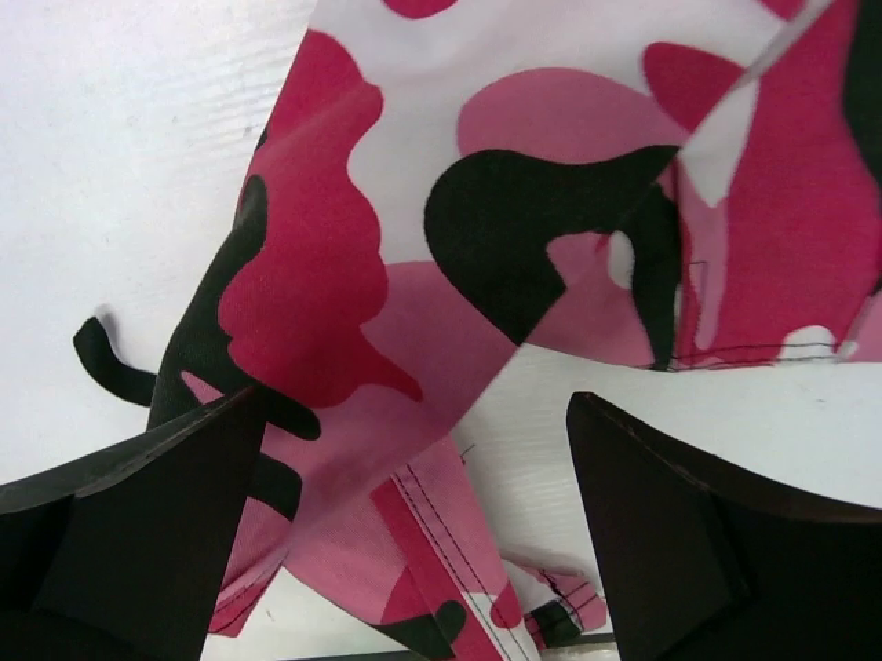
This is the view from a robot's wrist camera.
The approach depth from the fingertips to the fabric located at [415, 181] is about 3.8 centimetres.
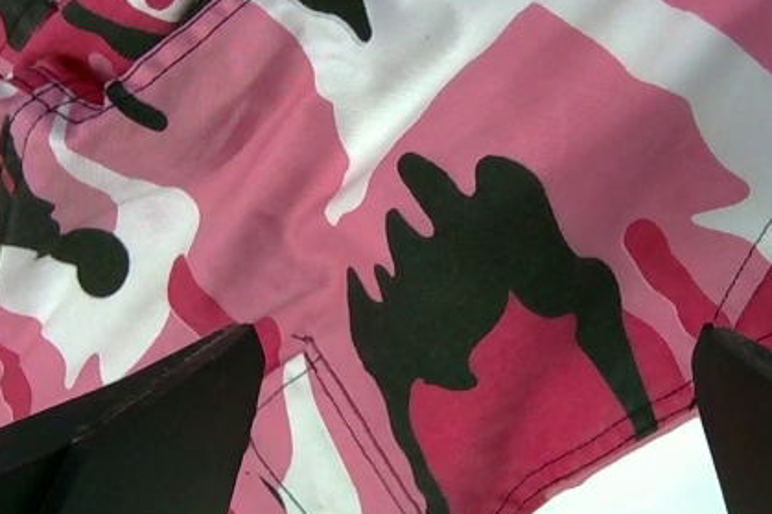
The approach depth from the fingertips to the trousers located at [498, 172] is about 8.3 centimetres.
